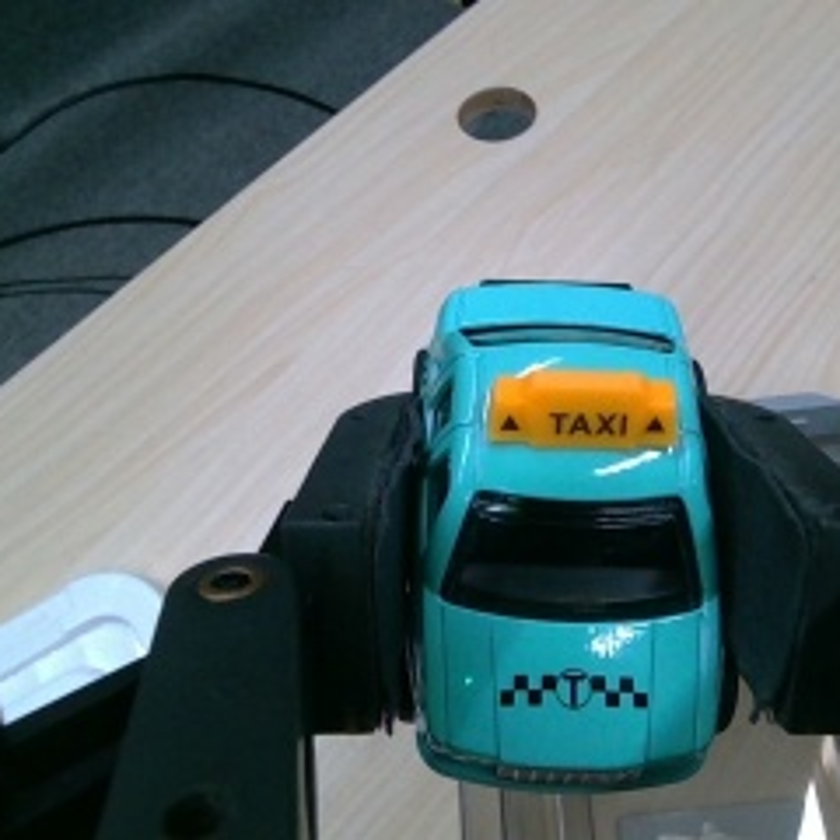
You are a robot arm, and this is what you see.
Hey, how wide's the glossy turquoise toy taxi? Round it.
0.03m
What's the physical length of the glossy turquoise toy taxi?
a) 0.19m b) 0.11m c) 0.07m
c)
